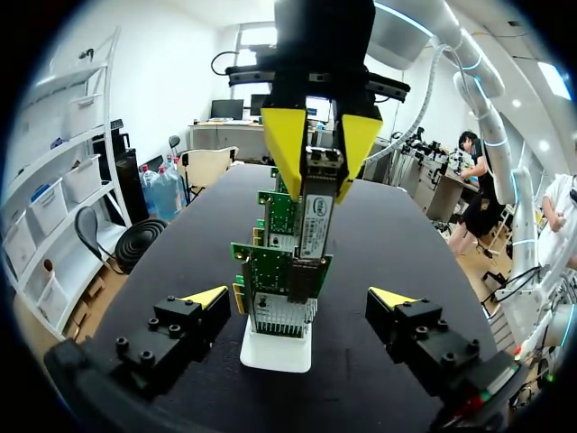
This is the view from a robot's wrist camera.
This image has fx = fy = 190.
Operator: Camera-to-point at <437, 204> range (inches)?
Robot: 62.1
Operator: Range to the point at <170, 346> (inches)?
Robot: 1.8
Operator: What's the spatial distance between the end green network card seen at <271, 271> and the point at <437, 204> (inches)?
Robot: 81.9
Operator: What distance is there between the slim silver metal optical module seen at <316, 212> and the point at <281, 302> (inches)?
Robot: 3.5
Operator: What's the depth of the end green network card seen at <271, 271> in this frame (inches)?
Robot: 5.0
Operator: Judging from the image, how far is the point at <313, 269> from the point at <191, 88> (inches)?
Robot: 121.9
